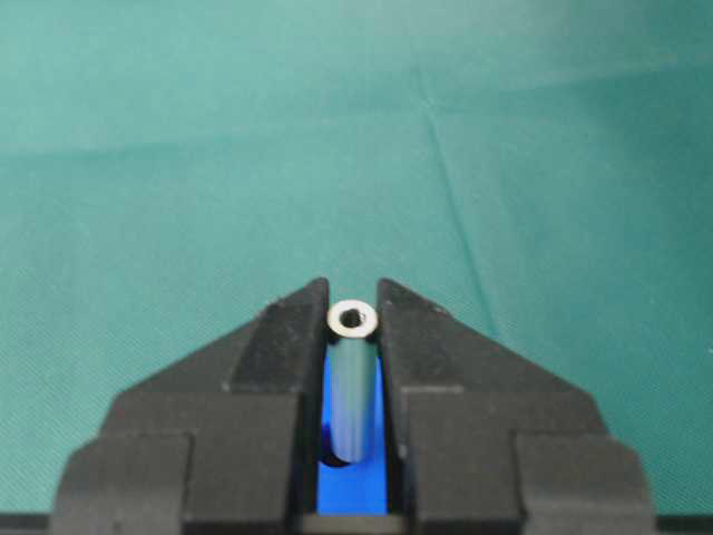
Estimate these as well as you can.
Order the spot at (150,81) and the spot at (138,365) by distance to the camera: which is closest? The spot at (138,365)
Depth estimate for the spot at (355,499), please. ~19.0 cm
Is the spot at (364,493) nearer the camera than the spot at (109,19), or is it the reverse? The spot at (364,493)
the depth at the spot at (280,290)? ~27.7 cm
